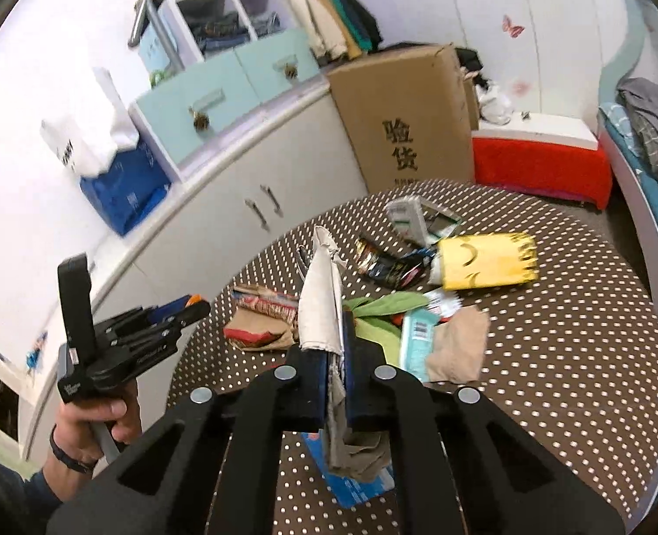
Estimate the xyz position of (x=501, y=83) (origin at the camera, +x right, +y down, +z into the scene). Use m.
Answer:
(0.921, -0.968, 0.957)

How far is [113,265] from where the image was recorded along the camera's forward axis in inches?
19.68

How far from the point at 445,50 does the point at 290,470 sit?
3.596ft

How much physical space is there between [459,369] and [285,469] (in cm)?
16.7

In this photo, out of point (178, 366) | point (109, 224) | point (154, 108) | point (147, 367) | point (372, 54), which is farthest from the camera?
point (372, 54)

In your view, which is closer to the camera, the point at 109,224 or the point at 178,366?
the point at 178,366

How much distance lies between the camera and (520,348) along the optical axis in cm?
17.7

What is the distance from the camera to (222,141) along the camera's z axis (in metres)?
0.731

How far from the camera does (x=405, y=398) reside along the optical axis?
67mm

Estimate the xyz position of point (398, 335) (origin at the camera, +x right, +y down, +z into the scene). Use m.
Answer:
(0.057, 0.058, 0.216)

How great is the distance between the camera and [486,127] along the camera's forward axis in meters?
0.998

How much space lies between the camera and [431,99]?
713 mm

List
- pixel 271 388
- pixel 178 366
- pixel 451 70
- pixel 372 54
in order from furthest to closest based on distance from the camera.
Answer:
pixel 372 54
pixel 451 70
pixel 178 366
pixel 271 388

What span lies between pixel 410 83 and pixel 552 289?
2.625 feet

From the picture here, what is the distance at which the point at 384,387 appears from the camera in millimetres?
74

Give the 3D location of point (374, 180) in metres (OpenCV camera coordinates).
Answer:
(0.200, -0.386, 1.142)

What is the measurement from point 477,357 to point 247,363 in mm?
227

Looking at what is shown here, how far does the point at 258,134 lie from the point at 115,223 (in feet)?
1.662

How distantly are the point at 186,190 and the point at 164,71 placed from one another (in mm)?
521

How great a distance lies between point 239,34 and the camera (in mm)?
628

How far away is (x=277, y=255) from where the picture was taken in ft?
1.248

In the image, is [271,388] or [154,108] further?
[154,108]

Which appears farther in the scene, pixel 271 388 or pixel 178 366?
pixel 178 366
